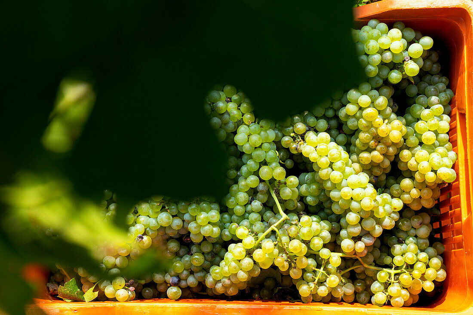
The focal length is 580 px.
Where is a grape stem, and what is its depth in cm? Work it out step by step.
Position in the image: (364, 264)
Opposite edges: (307, 251), (404, 272)
Size in the image = sqrt((404 - 307)**2 + (272 - 251)**2) = 99 px
True size ~ 11.0 cm
Depth = focal length * true size / size in the image = 580 * 11.0 / 99 = 64.4 cm
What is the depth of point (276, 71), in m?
0.309
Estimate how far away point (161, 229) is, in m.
0.651
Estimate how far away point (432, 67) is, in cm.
67.5
